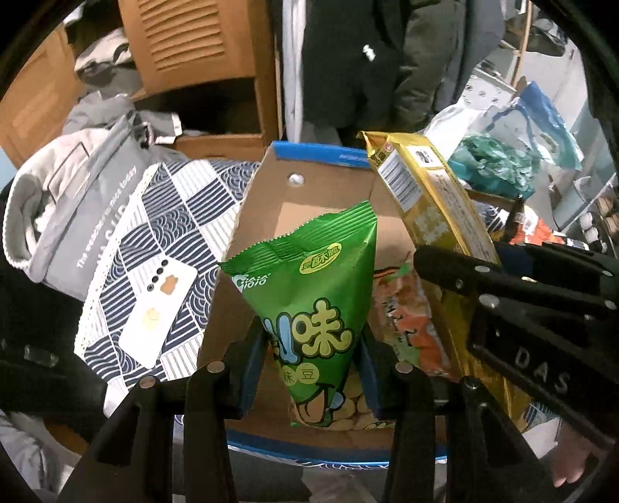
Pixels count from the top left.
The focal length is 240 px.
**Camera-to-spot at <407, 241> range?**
12.7 inches

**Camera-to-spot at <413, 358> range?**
7.8 inches

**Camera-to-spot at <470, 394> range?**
2.2 inches

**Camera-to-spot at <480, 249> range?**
4.0 inches

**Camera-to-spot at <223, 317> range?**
7.2 inches

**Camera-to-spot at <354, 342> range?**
3.5 inches

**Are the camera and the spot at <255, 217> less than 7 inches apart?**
No

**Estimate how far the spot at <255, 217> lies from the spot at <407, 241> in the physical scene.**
8.5 inches

